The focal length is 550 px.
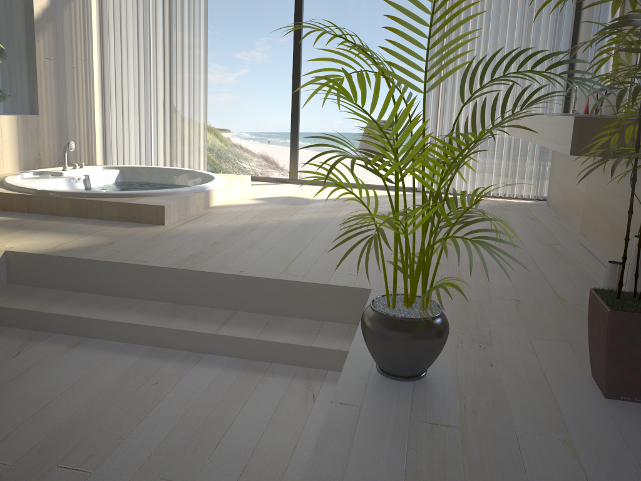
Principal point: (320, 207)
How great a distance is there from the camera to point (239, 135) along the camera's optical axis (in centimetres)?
1524

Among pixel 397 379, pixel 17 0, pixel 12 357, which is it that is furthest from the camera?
pixel 17 0

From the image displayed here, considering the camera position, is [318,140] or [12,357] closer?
[12,357]

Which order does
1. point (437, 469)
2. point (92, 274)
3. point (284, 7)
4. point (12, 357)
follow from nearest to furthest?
point (437, 469) → point (12, 357) → point (92, 274) → point (284, 7)

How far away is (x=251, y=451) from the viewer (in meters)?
1.68

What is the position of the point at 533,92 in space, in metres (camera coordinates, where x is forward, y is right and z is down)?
(1.54, 0.59, -0.32)

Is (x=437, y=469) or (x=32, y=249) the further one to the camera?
(x=32, y=249)

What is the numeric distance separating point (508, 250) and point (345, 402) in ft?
6.56

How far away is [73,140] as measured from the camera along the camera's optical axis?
537 centimetres

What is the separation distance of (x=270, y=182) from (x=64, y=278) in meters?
2.97

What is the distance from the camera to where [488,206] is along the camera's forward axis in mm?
4661

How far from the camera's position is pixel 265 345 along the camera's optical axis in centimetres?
225

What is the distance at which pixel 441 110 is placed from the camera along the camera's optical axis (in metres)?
5.04

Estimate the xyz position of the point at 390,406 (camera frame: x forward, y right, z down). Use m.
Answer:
(1.47, 0.19, 0.53)

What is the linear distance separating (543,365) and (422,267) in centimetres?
55

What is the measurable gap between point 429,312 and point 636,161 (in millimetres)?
675

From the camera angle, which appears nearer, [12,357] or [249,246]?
[12,357]

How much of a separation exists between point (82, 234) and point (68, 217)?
53 cm

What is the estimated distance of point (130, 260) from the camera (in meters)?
2.69

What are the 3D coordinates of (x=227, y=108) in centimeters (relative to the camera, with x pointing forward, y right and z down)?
(1502, -252, -269)

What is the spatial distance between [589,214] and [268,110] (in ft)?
40.9

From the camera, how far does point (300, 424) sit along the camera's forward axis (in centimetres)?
183

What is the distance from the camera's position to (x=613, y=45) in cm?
368
